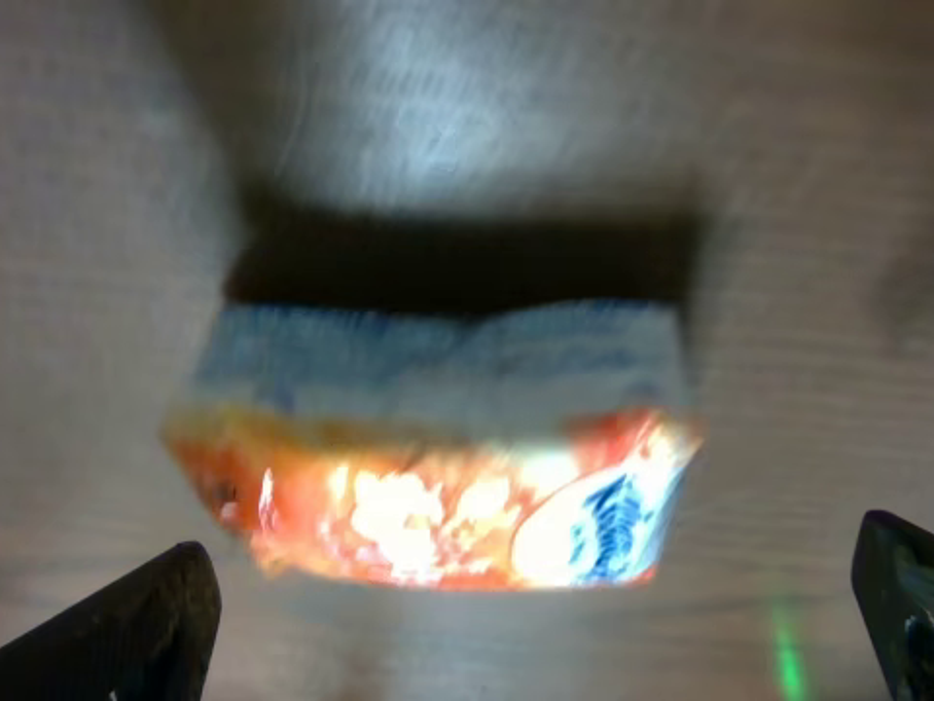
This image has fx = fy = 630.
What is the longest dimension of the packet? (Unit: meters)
The length of the packet is about 0.070 metres.

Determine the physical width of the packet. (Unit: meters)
The packet has a width of 0.042 metres.

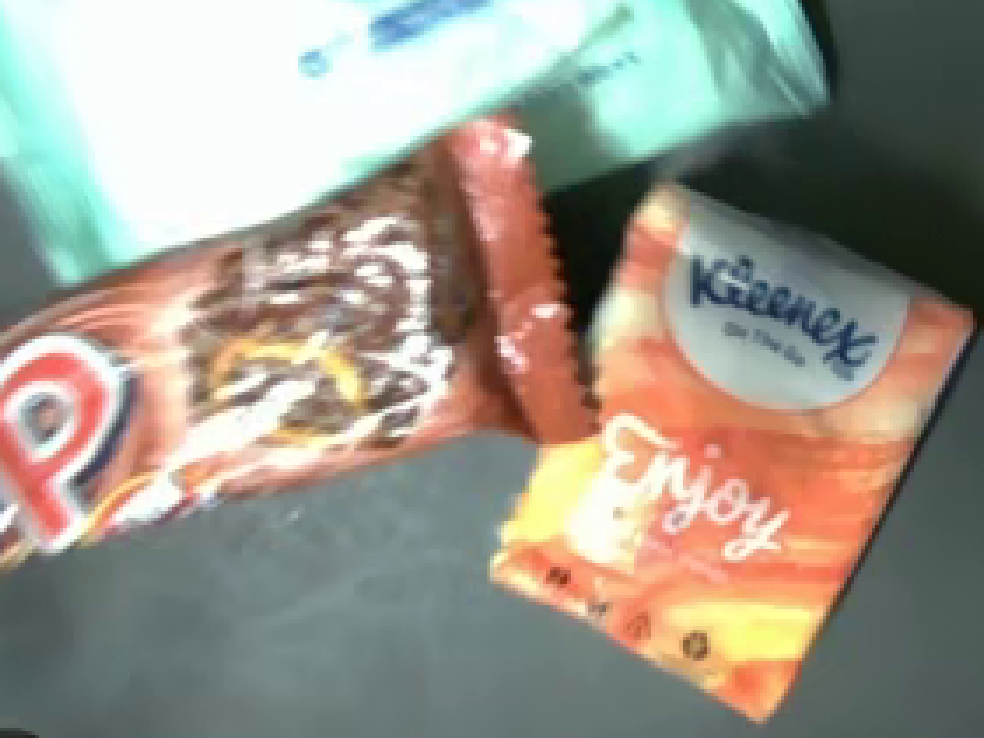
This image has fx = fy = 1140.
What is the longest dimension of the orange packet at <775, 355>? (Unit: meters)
The length of the orange packet at <775, 355> is about 0.070 metres.

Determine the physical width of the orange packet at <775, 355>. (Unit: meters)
The orange packet at <775, 355> has a width of 0.049 metres.

